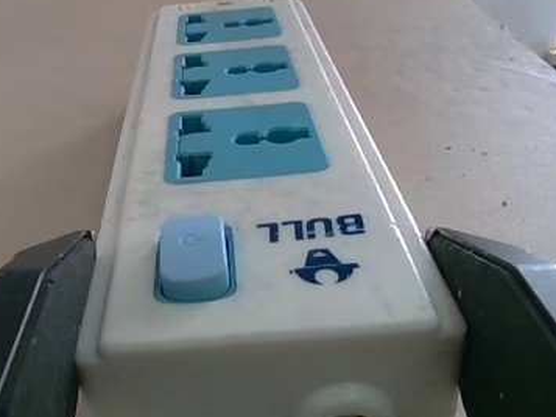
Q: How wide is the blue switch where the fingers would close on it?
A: 12 mm.
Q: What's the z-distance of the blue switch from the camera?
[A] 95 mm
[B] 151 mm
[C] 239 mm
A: A
